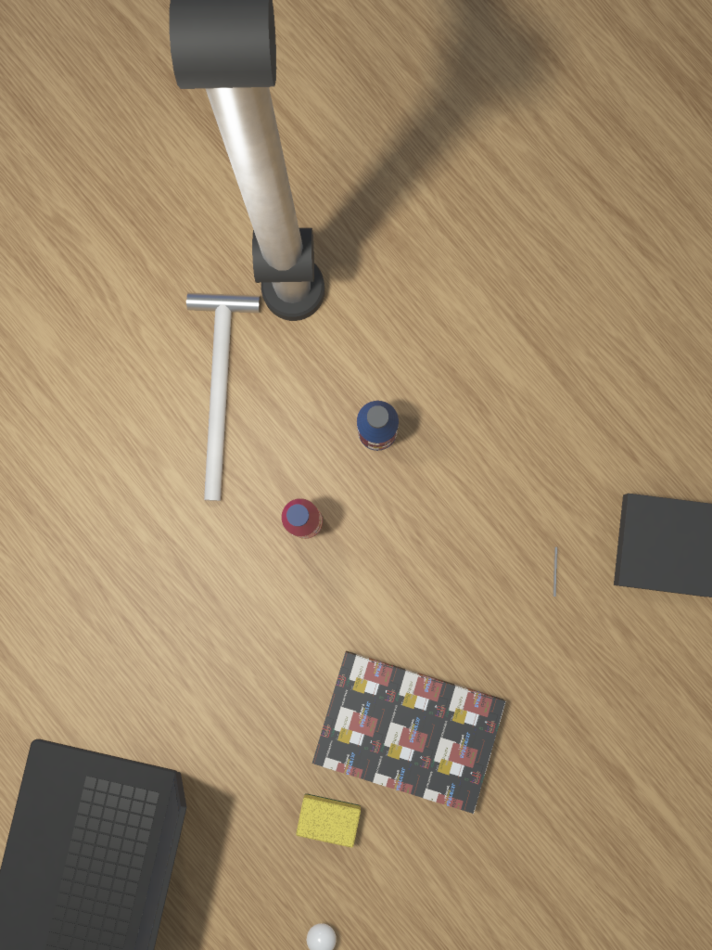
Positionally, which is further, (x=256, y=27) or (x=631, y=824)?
(x=631, y=824)

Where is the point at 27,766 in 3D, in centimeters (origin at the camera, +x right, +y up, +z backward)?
(-48.6, -43.1, -163.0)

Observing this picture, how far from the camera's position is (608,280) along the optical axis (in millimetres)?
1694

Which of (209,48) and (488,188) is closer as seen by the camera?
(209,48)

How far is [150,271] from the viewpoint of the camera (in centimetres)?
170.7

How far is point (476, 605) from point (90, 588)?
582 millimetres

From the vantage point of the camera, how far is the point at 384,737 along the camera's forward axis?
5.265ft

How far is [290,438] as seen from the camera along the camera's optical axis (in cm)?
168.0

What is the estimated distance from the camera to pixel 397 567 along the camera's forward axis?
165.9 centimetres

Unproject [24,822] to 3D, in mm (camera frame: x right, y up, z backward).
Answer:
(-488, -511, -1623)

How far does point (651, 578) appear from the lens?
1.616 meters

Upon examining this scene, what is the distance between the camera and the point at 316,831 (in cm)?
159.2

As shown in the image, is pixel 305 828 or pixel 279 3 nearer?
pixel 305 828

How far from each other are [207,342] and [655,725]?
0.887m

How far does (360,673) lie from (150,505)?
40.6 cm

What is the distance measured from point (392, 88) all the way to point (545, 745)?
1.035m

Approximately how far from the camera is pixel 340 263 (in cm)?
170.3
